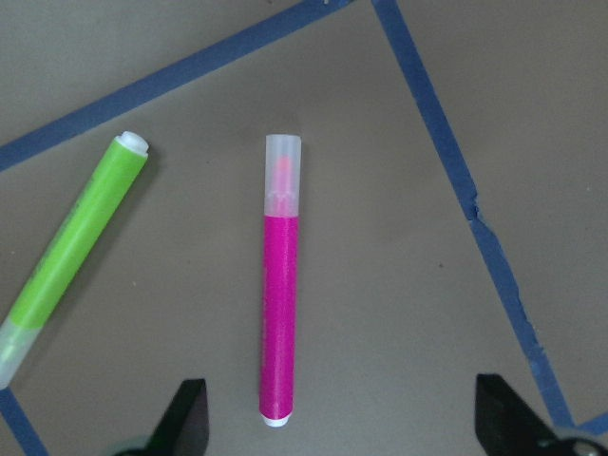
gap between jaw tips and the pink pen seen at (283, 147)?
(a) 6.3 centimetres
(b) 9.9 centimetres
(b)
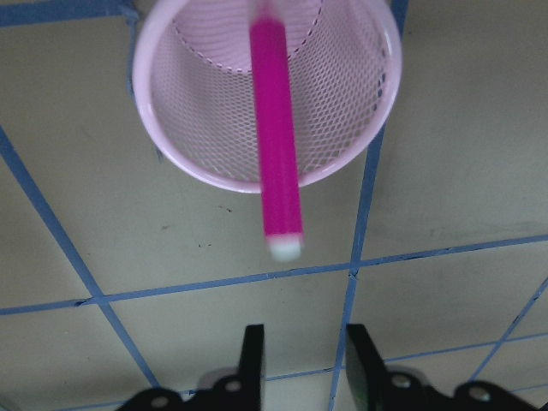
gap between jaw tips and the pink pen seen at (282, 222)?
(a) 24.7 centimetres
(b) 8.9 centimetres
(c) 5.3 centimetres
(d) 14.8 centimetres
(c)
